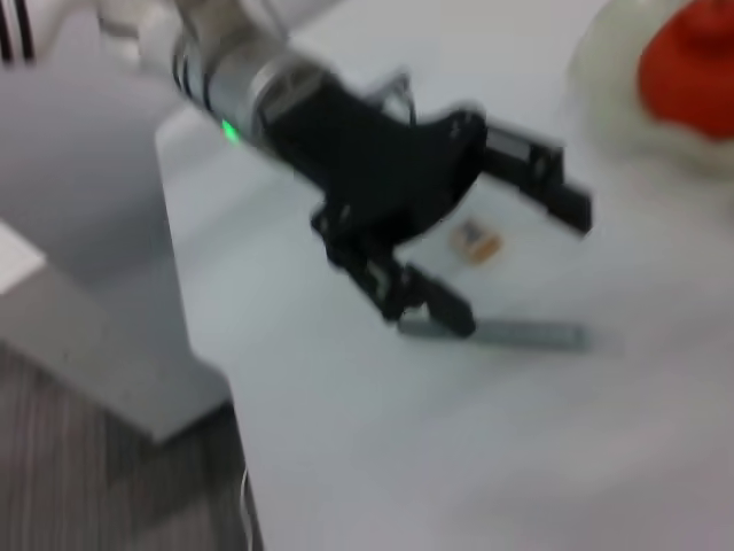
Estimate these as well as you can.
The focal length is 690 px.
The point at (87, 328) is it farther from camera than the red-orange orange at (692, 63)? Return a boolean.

true

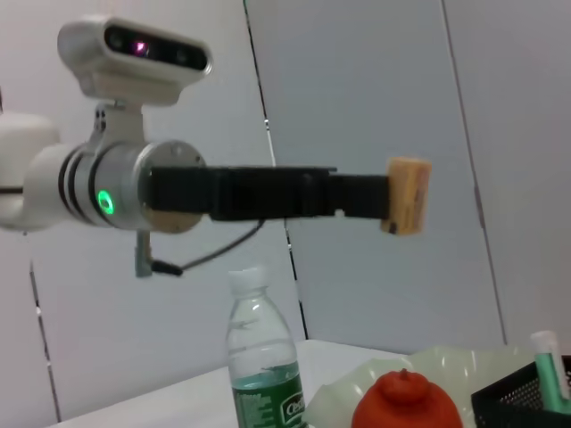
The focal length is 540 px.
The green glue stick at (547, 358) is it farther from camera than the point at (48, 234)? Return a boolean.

false

